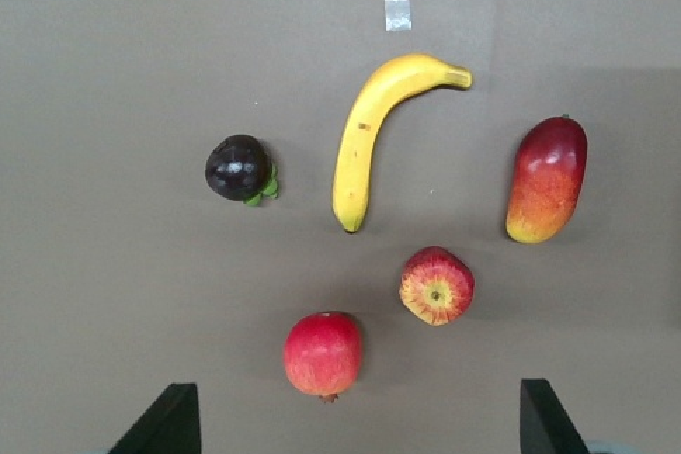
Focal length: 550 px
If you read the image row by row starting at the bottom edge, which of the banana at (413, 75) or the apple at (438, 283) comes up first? the apple
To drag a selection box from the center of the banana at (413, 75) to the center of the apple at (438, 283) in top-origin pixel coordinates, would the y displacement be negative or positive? positive
